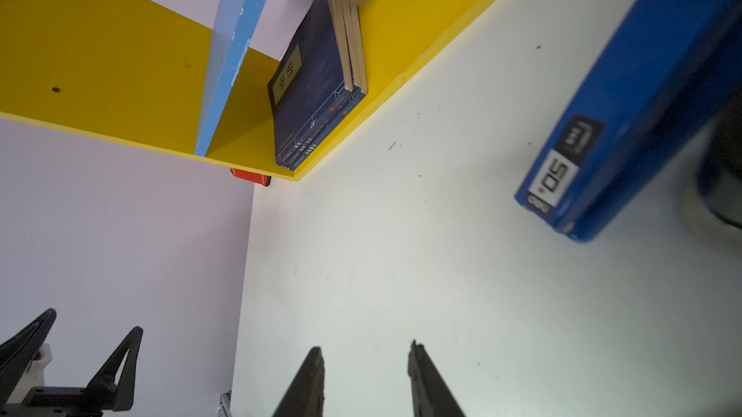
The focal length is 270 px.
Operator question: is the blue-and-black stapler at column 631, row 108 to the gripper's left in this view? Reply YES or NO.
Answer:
NO
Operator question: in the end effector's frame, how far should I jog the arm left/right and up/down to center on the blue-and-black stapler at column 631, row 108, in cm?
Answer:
It's 9.3 centimeters right and 7.4 centimeters up.
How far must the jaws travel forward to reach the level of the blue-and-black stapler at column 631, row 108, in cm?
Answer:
The blue-and-black stapler at column 631, row 108 is 3.8 centimeters ahead.
